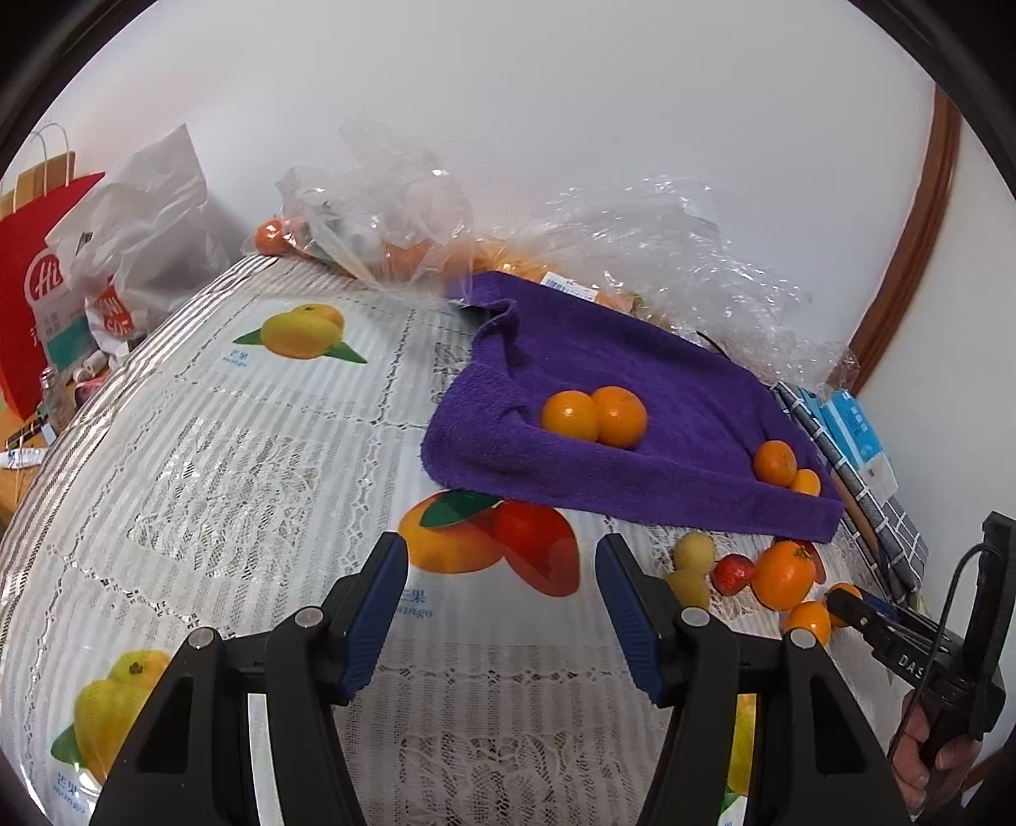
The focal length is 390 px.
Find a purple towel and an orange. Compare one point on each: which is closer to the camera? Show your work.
Purple towel: at (545, 342), depth: about 31.5 cm
Orange: at (569, 411), depth: about 20.2 cm
Compare the depths: 20.2 < 31.5
Closer to the camera: orange
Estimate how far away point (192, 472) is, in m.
0.131
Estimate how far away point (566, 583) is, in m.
0.161
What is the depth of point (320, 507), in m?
0.148
